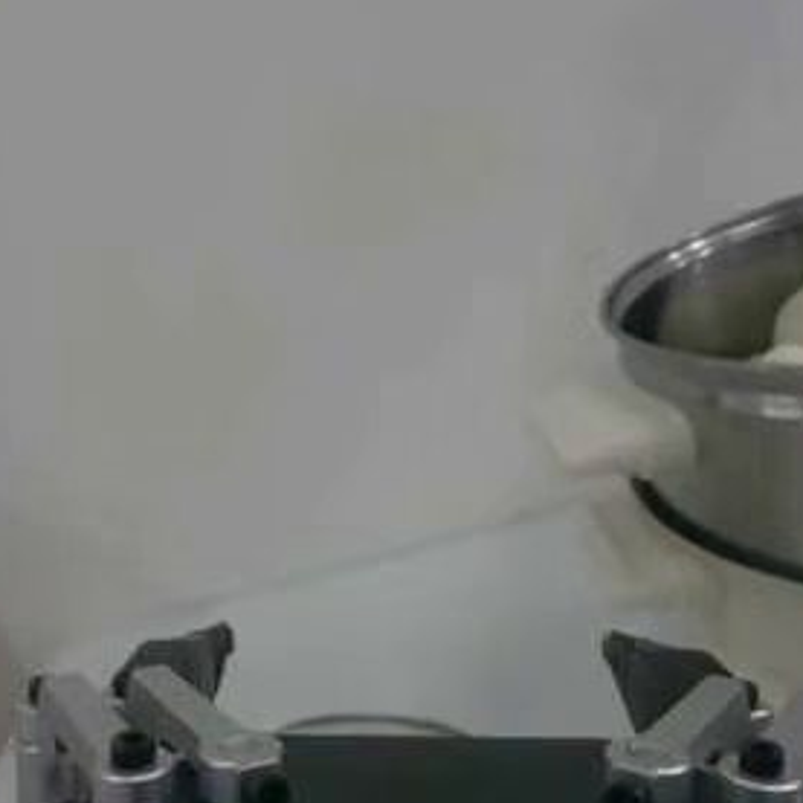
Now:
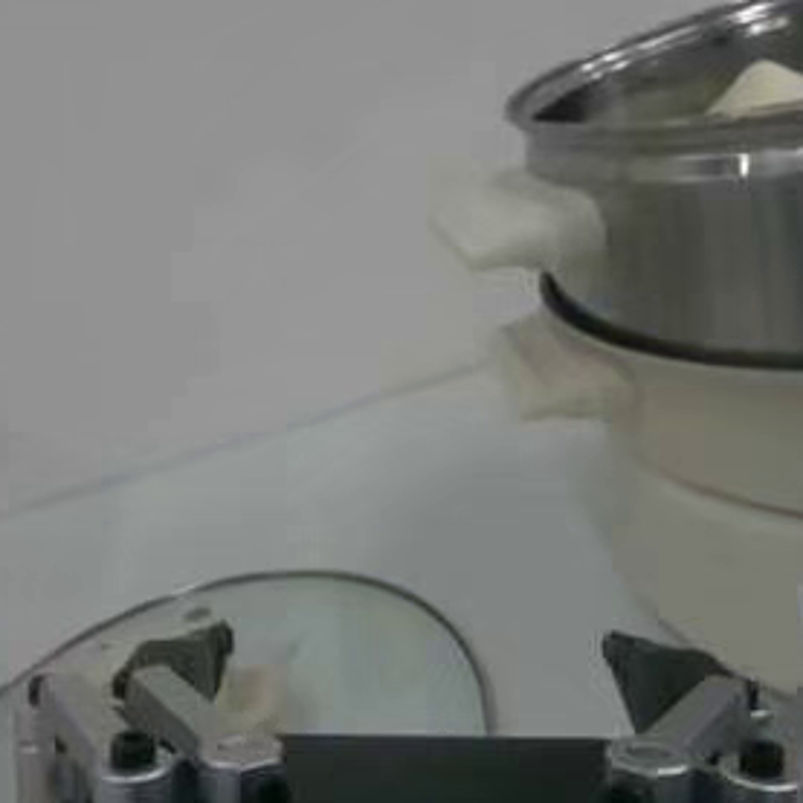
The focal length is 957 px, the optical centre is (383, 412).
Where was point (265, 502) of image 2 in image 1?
[350, 637]
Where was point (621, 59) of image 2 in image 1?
[707, 246]
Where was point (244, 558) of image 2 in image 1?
[330, 695]
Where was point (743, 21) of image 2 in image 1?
out of view
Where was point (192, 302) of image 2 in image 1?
[286, 437]
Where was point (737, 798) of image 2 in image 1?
on the gripper
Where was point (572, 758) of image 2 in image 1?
on the gripper
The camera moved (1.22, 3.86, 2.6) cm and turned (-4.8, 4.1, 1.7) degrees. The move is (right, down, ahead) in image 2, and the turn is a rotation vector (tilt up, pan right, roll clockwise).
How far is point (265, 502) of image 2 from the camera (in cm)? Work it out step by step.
Same point in image 1: (350, 637)
Lens distortion: small
With the camera's turn undone = (350, 637) rotated by (4.8, -4.1, -1.7) degrees = (288, 557)
Shift in y = 557 − 502 = 55 px
Pixels from centre = 557 − 412 = 145 px
Depth = (focal length × move down − pixels from centre × move ahead) ÷ shift = (957 × 3.86 − 145 × 2.6) ÷ 55 = (3694.02 − 377) ÷ 55 = 3317.02 ÷ 55 = 60.3 cm
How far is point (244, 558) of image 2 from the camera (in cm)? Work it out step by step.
Same point in image 1: (330, 695)
Lens distortion: small
With the camera's turn undone = (330, 695) rotated by (4.8, -4.1, -1.7) degrees = (270, 614)
Shift in y = 614 − 558 = 56 px
Pixels from centre = 614 − 412 = 202 px
Depth = (focal length × move down − pixels from centre × move ahead) ÷ shift = (957 × 3.86 − 202 × 2.6) ÷ 56 = (3694.02 − 525.2) ÷ 56 = 3168.82 ÷ 56 = 56.6 cm
